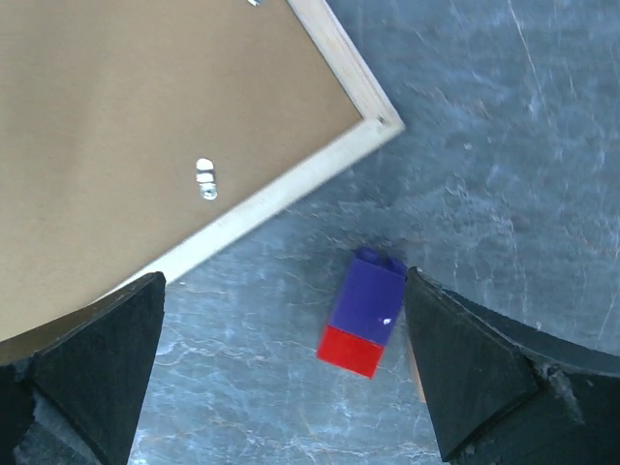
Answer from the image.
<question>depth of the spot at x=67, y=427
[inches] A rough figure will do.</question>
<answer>3 inches</answer>
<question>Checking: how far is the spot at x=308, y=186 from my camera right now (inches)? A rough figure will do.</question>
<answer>9 inches</answer>
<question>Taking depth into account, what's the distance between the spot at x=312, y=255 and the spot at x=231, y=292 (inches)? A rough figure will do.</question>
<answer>2 inches</answer>
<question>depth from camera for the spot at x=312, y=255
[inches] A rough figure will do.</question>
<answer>10 inches</answer>
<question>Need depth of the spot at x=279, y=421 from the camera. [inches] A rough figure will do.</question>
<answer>10 inches</answer>
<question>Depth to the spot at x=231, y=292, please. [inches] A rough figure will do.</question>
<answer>10 inches</answer>
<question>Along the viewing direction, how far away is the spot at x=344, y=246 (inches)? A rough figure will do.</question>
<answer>10 inches</answer>
